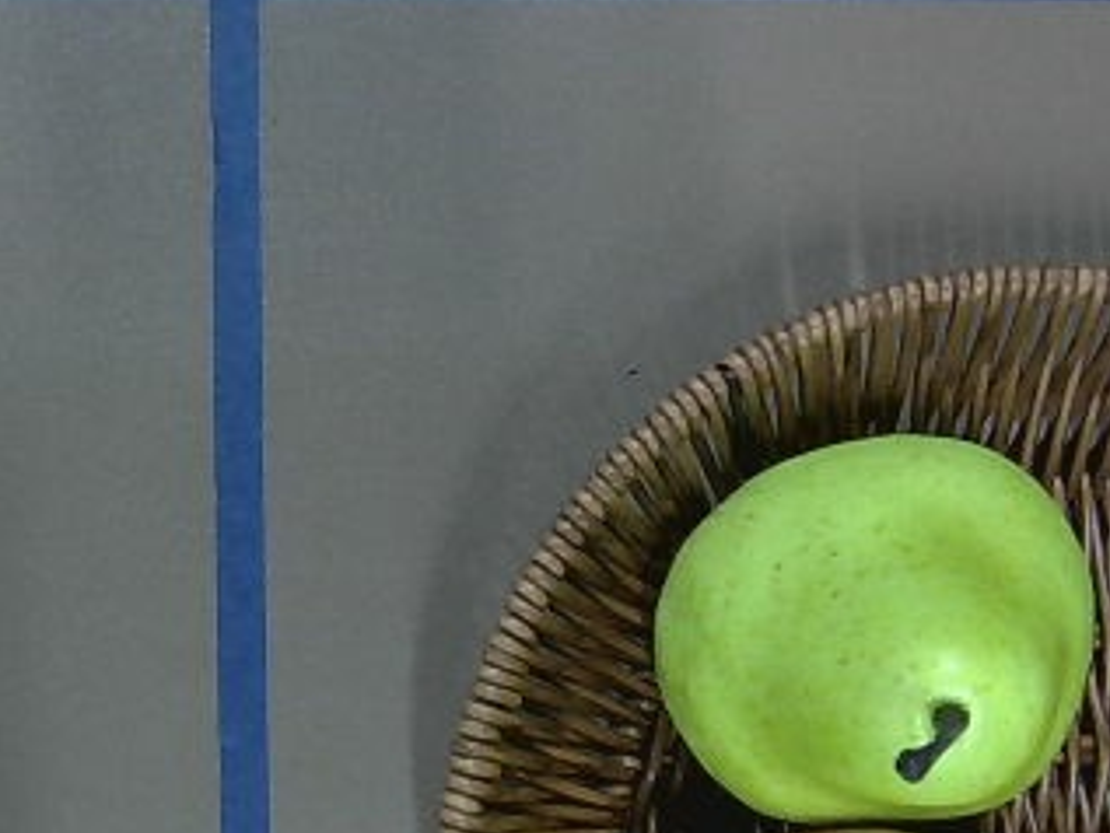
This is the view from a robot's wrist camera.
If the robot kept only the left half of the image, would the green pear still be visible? no
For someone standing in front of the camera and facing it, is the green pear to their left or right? left
